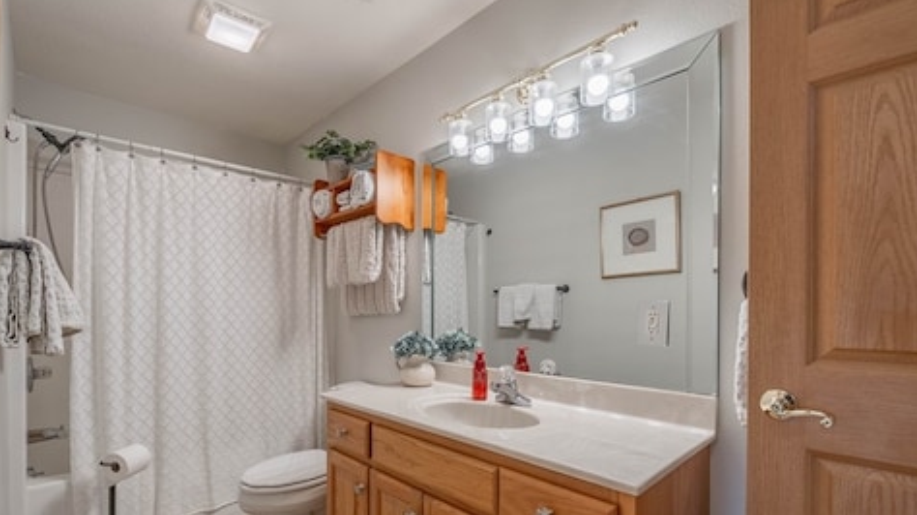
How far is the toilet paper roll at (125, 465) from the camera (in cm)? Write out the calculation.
Endpoints: (100, 474), (149, 449)
Real size ≈ 23.9 cm
Size in the image = √((149 − 100)² + (474 − 449)²) = 55 px
Focal length ≈ 430 px
Distance from the camera = focal length × real size / size in the image = 430 × 23.9 / 55 = 186.9 cm
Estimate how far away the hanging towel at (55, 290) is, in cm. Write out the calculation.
Endpoints: (47, 245), (46, 354)
Real size ≈ 32.8 cm
Size in the image = √((47 − 46)² + (354 − 245)²) = 109 px
Distance from the camera = focal length × real size / size in the image = 430 × 32.8 / 109 = 129.4 cm
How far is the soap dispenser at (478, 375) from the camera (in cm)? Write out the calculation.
Endpoints: (479, 349), (479, 401)
Real size ≈ 20.3 cm
Size in the image = 401 − 349 = 52 px
Distance from the camera = focal length × real size / size in the image = 430 × 20.3 / 52 = 167.9 cm
